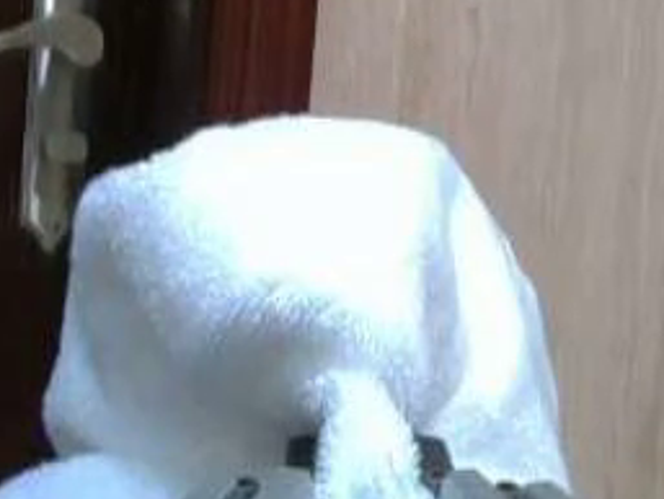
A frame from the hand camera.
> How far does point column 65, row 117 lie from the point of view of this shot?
It's about 54.1 cm away.
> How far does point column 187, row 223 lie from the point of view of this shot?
It's about 20.2 cm away.
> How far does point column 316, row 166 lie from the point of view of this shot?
It's about 21.3 cm away.
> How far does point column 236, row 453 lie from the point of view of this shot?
It's about 20.5 cm away.
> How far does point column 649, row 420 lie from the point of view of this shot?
It's about 76.5 cm away.
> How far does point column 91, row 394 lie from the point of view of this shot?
It's about 22.5 cm away.
